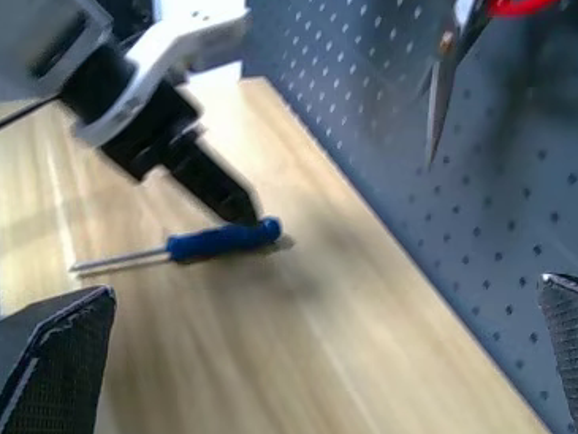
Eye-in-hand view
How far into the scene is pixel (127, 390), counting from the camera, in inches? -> 14.0 inches.
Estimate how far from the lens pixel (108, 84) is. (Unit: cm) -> 34.6 centimeters.
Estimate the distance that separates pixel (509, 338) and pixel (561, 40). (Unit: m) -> 0.192 meters.
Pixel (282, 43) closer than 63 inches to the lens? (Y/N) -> Y.
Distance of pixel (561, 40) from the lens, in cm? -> 31.8 centimeters.
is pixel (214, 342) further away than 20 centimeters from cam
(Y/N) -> Y.
